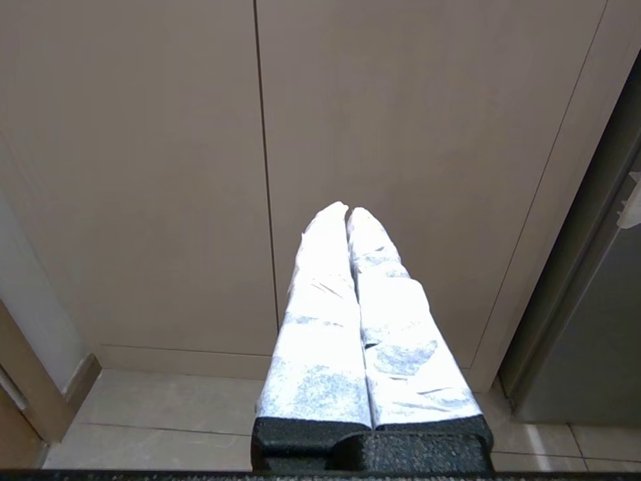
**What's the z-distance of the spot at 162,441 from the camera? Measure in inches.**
35.2 inches

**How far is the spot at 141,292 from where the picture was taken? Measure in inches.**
33.7 inches

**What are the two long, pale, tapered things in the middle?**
Wrapped gripper fingers

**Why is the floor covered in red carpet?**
The floor isn't carpeted in red; it has light-coloured tiles.

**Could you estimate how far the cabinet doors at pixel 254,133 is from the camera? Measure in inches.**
25.2 inches

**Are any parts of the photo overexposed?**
Yes, the pale gripper fingers are so bright that parts of them look washed out.

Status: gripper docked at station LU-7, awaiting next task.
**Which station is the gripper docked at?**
The gripper is docked at station LU-7.

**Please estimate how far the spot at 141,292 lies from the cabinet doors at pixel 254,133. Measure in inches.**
16.8 inches

